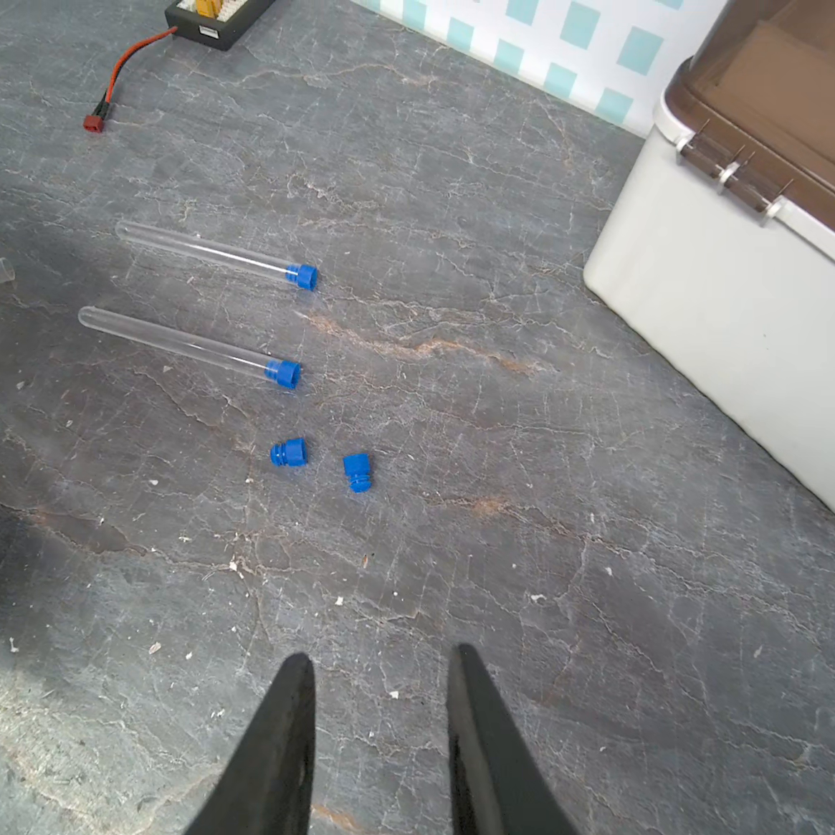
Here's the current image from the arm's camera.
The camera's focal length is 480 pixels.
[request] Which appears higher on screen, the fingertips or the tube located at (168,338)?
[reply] The tube located at (168,338)
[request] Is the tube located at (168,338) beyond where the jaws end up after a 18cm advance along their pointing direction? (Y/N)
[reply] Y
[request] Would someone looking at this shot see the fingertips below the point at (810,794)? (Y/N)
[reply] N
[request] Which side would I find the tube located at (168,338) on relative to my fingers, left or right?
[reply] Left
